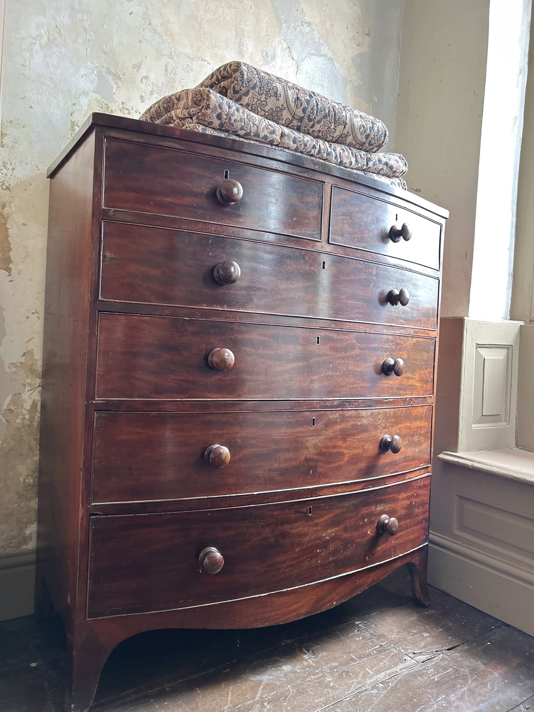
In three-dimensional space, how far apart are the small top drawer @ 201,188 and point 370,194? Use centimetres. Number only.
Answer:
47
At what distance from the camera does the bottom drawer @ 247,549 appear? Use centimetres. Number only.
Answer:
171
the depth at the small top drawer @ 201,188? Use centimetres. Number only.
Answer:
164
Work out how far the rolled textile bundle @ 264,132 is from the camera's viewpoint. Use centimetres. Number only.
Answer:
178
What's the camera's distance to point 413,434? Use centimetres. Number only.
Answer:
206
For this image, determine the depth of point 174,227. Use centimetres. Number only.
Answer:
161
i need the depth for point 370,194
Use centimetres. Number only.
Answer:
189
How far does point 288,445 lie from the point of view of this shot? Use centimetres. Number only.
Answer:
176
